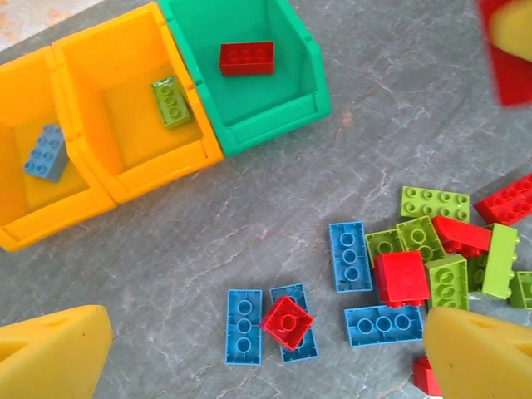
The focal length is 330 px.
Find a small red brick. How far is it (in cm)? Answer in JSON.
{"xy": [287, 322], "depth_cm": 27.5}
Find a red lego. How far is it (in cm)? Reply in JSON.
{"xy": [246, 58], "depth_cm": 38.2}
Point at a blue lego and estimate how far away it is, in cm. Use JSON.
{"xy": [46, 154], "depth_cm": 36.7}
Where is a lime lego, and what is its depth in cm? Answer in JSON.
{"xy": [170, 101], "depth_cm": 38.5}
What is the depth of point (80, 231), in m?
0.361
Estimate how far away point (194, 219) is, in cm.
35.1
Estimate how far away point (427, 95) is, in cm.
36.8
